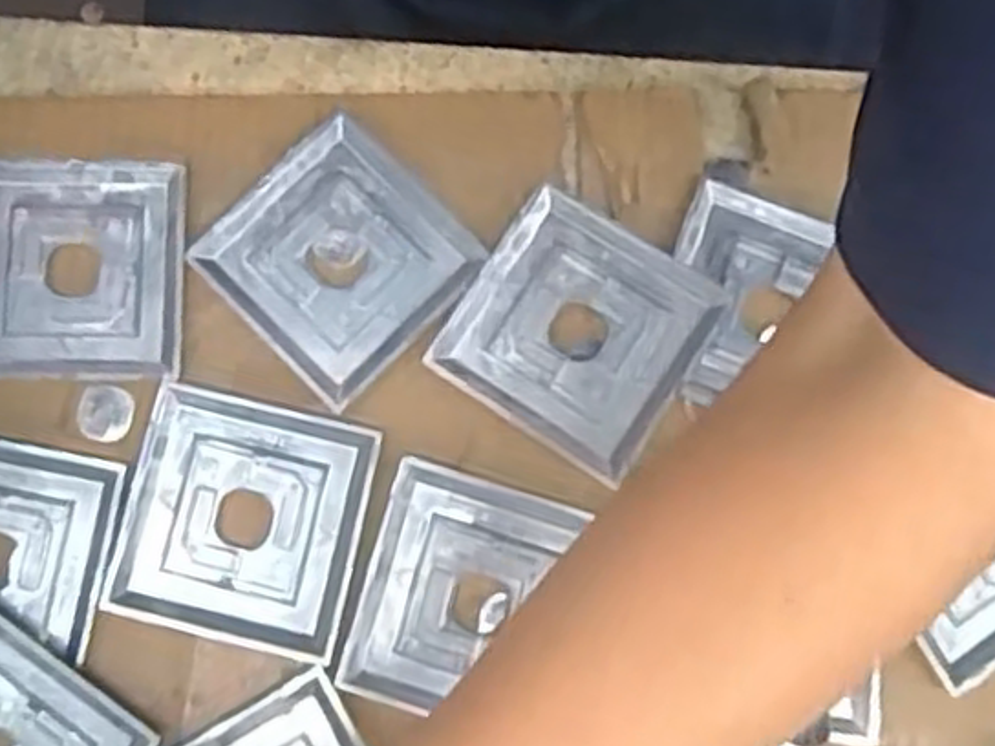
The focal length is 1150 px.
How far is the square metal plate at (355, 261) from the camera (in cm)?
47.1
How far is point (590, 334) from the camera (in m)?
0.458
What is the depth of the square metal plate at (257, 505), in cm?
44.8
